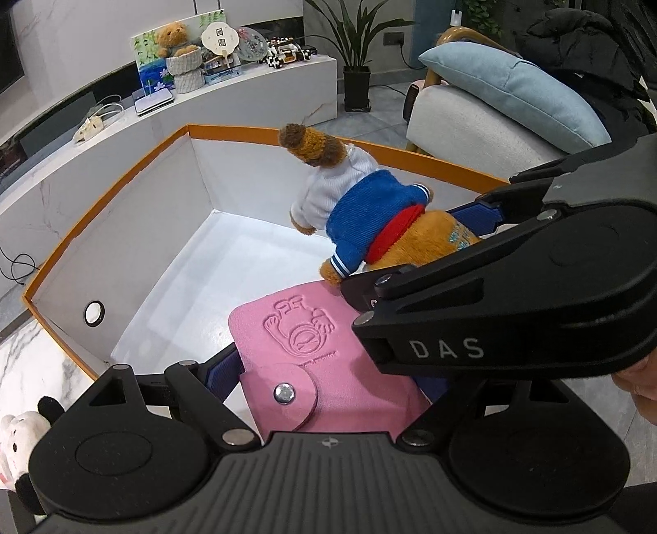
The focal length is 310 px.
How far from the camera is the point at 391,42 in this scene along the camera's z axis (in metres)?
1.391

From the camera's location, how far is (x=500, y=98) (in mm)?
440

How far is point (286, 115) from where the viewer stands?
115.4 centimetres

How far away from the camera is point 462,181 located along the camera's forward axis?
0.192 m

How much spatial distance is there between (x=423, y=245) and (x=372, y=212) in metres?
0.026

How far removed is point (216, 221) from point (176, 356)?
0.158 metres

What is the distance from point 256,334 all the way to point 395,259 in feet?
0.222

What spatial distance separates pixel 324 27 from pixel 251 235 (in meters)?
1.436

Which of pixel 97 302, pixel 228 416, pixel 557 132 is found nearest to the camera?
pixel 228 416

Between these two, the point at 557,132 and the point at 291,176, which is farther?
the point at 557,132

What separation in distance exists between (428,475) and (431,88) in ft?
2.453

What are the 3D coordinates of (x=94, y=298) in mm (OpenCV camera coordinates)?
(-199, 20, 204)

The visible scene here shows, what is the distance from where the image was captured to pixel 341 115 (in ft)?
4.362

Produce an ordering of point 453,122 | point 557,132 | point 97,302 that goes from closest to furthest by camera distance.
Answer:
point 97,302, point 557,132, point 453,122

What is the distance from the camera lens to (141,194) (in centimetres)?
23.2

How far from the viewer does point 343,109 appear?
1.364 metres

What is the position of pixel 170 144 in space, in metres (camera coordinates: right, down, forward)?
(-0.150, -0.123, 0.242)

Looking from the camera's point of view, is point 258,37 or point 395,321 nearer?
point 395,321

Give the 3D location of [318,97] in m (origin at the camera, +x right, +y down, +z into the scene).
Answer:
(-0.047, -0.769, 1.169)

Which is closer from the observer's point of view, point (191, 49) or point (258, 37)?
point (191, 49)

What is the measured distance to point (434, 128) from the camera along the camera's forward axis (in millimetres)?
604

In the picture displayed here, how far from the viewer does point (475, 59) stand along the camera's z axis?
1.458 feet

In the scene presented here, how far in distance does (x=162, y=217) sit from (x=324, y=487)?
28.7cm
